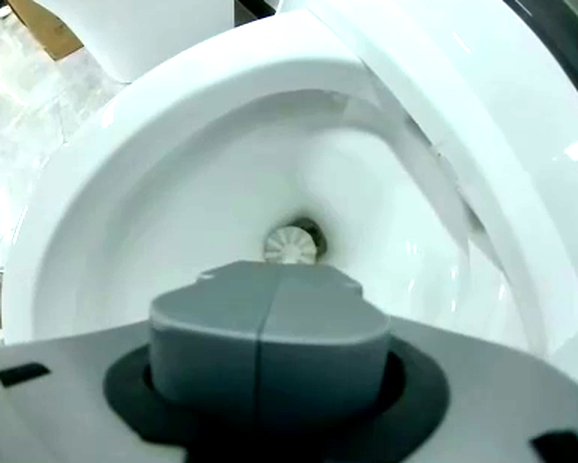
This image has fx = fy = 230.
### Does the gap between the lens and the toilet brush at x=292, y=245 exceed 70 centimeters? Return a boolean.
false

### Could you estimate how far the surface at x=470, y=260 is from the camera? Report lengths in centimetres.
19.5

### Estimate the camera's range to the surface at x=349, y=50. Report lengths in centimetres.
15.8

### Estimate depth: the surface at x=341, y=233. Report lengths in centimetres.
34.8

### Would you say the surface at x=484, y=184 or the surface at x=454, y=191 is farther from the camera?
surface at x=454, y=191

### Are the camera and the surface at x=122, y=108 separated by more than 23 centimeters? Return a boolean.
false

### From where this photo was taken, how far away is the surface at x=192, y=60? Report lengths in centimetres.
13.7

